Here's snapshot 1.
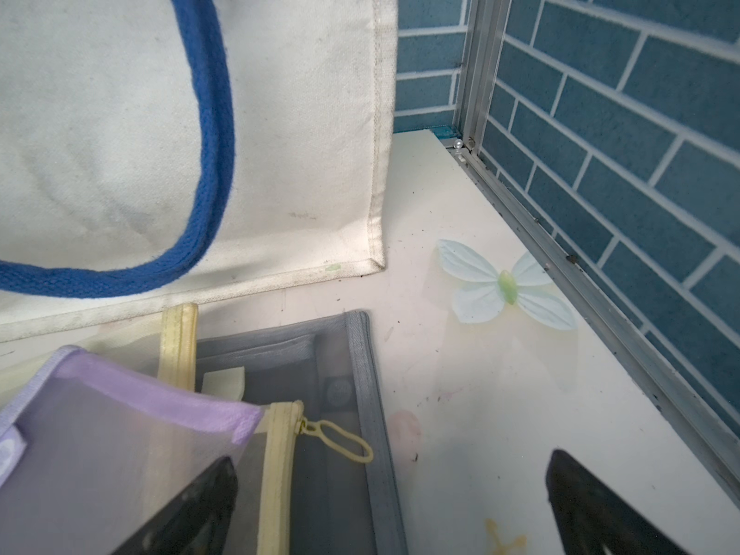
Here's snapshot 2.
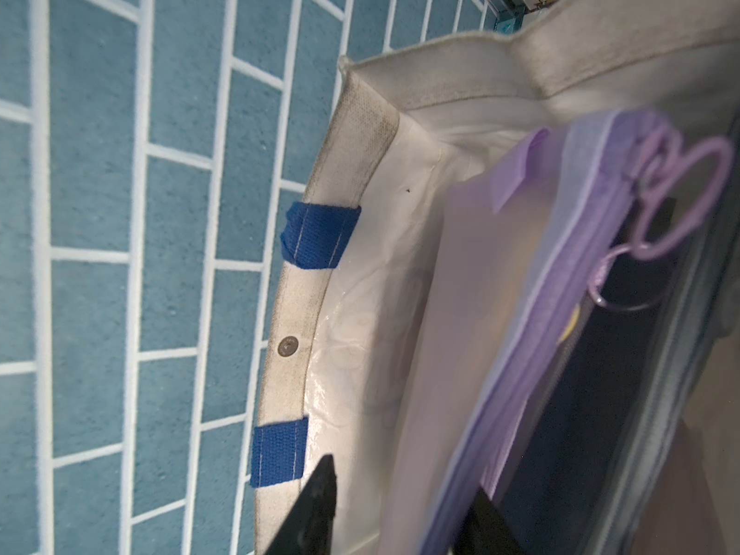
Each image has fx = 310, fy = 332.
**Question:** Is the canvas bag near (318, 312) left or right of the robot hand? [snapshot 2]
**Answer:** Left

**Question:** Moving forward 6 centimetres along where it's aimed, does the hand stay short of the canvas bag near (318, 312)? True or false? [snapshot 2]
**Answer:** True

